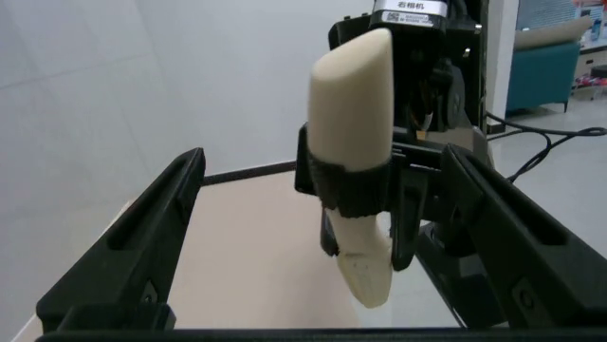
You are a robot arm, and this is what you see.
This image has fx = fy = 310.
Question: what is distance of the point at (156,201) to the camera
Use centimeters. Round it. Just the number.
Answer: 10

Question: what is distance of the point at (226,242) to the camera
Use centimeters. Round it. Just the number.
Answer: 71

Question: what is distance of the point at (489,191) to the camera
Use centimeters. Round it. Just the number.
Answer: 10

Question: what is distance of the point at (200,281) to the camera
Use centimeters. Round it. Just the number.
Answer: 60

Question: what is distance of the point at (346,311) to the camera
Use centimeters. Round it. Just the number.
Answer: 48

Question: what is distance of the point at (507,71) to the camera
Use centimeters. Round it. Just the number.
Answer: 228

